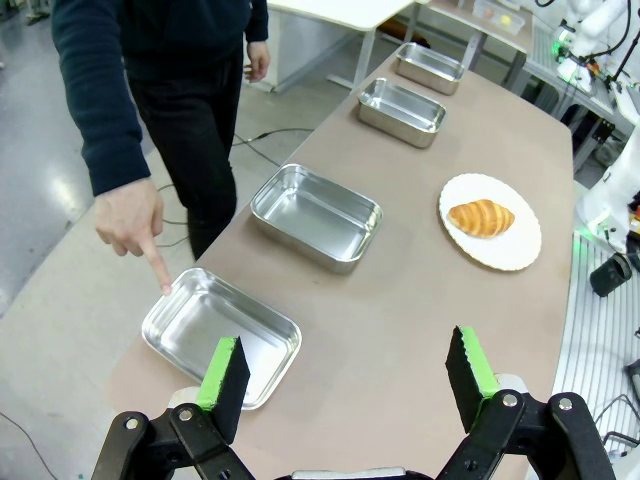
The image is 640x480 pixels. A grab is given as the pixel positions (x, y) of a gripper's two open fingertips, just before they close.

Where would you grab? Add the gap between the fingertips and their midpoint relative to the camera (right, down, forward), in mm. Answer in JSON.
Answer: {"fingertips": [[356, 234], [383, 247]], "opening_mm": 48, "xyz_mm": [79, -7, 570]}

